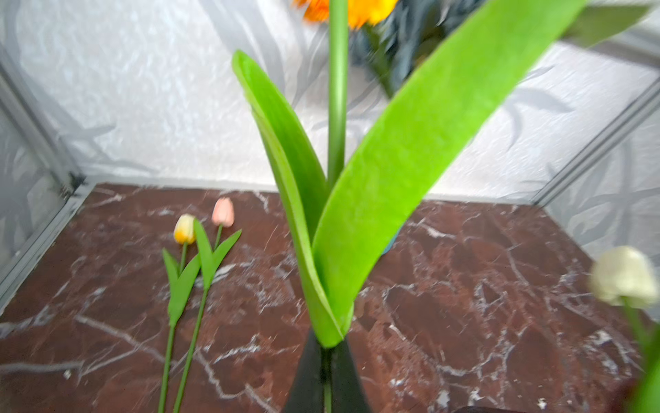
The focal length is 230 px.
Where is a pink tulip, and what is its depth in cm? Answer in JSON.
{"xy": [223, 211], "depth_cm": 40.3}
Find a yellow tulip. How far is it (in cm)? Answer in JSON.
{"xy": [184, 229], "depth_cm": 36.8}
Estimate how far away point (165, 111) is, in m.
0.404
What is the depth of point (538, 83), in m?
0.484
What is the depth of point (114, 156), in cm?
44.3
